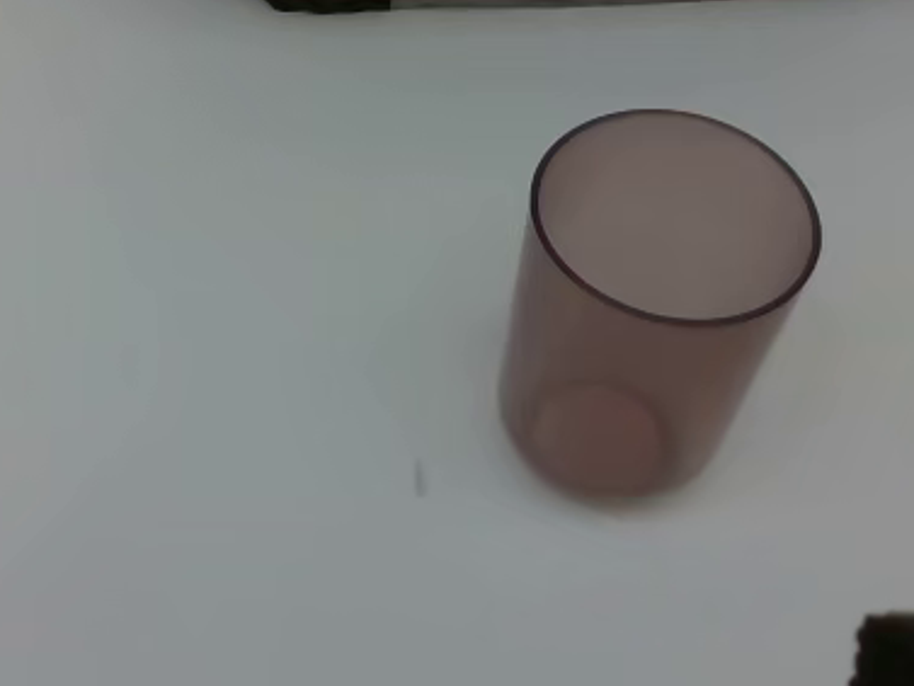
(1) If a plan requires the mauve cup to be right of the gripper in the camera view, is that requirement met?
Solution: Yes
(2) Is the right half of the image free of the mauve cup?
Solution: No
